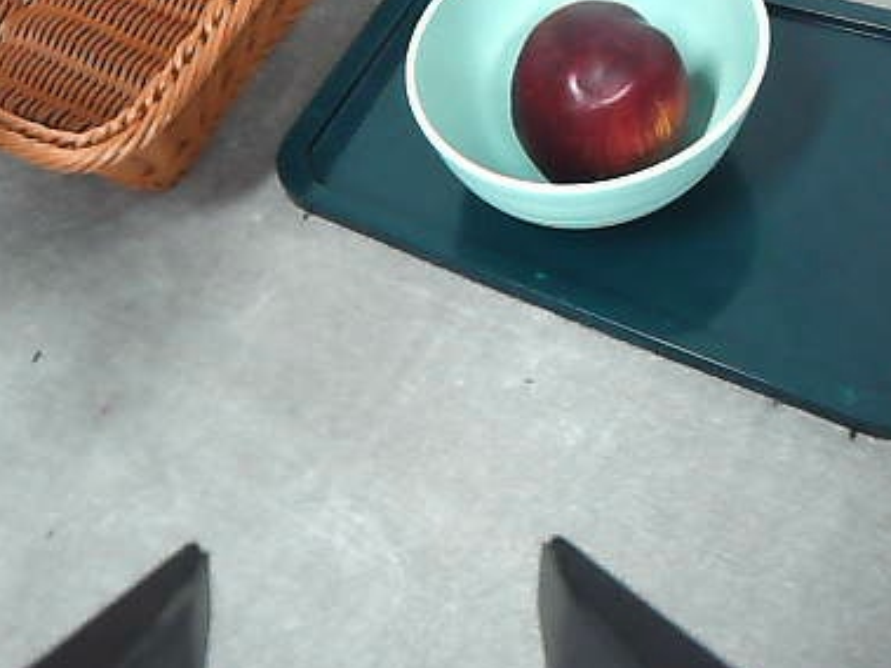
how much further forward from fingertips to the red apple at (598, 78)
Answer: 25.5 cm
Check: the dark tray at (838, 271) lies to the left of the end effector?
Answer: no
Ignoring left-right and up-down, how far ahead of the fingers along the tool axis is the dark tray at (838, 271)?
Answer: 23.7 cm
Please report the left/right offset of the red apple at (598, 78) from the gripper.
Answer: right by 7.6 cm
